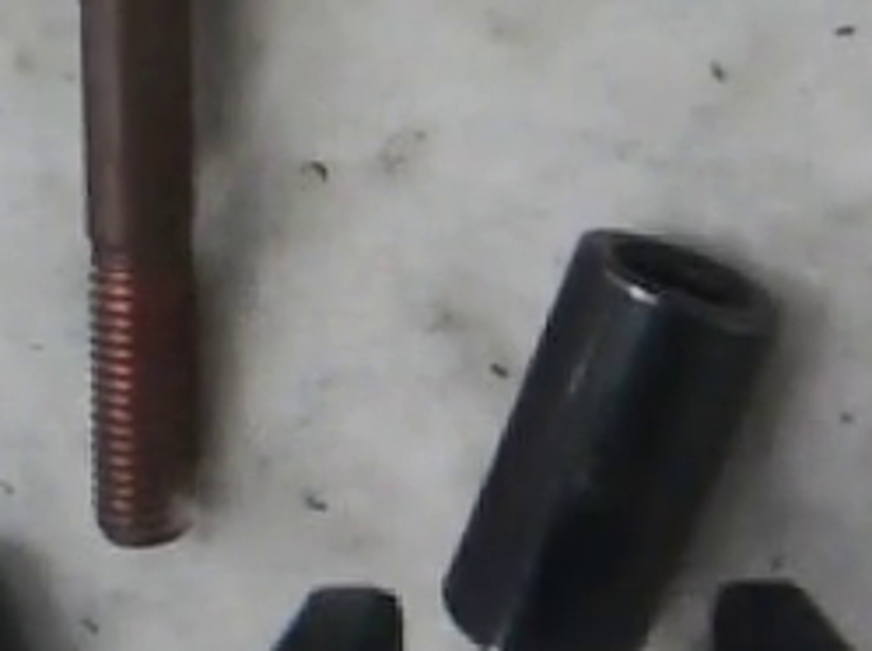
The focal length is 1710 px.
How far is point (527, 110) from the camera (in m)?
0.147
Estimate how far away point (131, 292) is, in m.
0.153
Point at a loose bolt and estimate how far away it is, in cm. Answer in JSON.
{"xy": [138, 134], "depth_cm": 15.0}
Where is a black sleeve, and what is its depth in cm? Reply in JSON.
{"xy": [611, 460], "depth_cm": 13.3}
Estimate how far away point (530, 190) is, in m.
0.148
